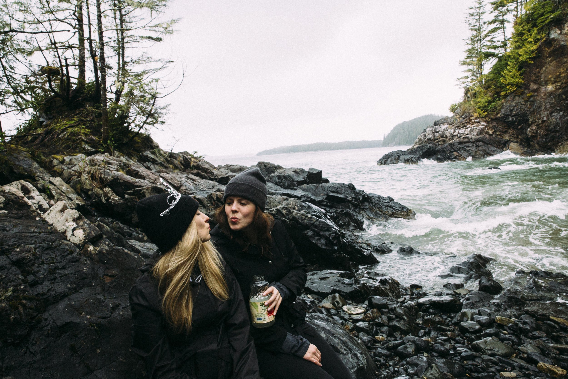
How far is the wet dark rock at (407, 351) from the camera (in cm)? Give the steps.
Edges: (395, 353), (416, 347)
True size ≈ 35.0 cm
Size in the image = √((416 - 395)² + (353 - 347)²) = 22 px
Focal length ≈ 260 px
Depth = focal length × true size / size in the image = 260 × 35.0 / 22 = 413.6 cm
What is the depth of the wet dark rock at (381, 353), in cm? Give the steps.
Edges: (373, 352), (392, 354)
True size ≈ 32.4 cm
Size in the image = √((392 - 373)² + (354 - 352)²) = 19 px
Depth = focal length × true size / size in the image = 260 × 32.4 / 19 = 443.4 cm
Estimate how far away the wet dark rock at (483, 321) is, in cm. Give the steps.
Edges: (473, 319), (493, 321)
True size ≈ 39.1 cm
Size in the image = √((493 - 473)² + (321 - 319)²) = 20 px
Depth = focal length × true size / size in the image = 260 × 39.1 / 20 = 508.3 cm
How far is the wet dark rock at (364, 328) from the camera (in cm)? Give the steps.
Edges: (355, 325), (372, 329)
True size ≈ 33.7 cm
Size in the image = √((372 - 355)² + (329 - 325)²) = 17 px
Depth = focal length × true size / size in the image = 260 × 33.7 / 17 = 515.4 cm
